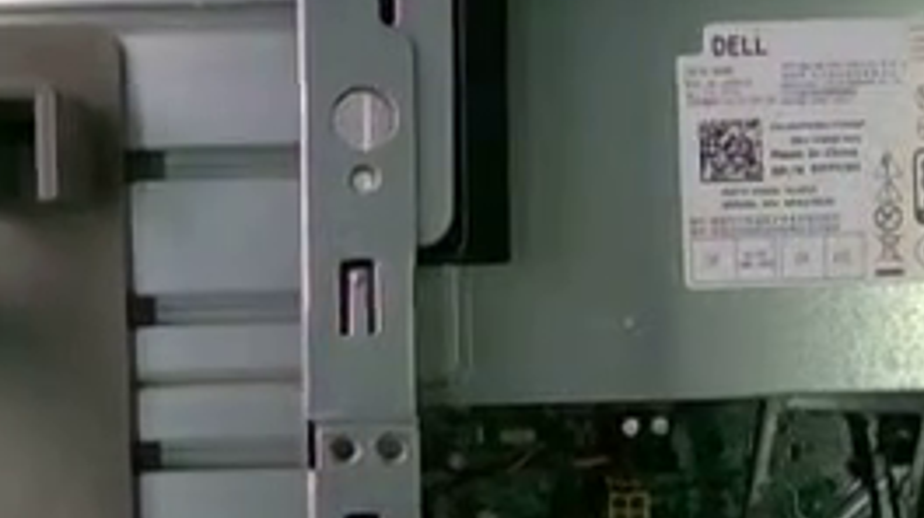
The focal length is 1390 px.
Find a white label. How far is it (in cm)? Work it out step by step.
Pixel: (859, 148)
Opposite edges: (912, 21), (921, 276)
Size in the image = √((921 − 912)² + (276 − 21)²) = 255 px
True size ≈ 4.1 cm
Depth = focal length × true size ÷ size in the image = 1390 × 4.1 ÷ 255 = 22.3 cm
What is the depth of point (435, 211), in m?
0.21
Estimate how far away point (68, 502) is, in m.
0.38
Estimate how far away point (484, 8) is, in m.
0.21
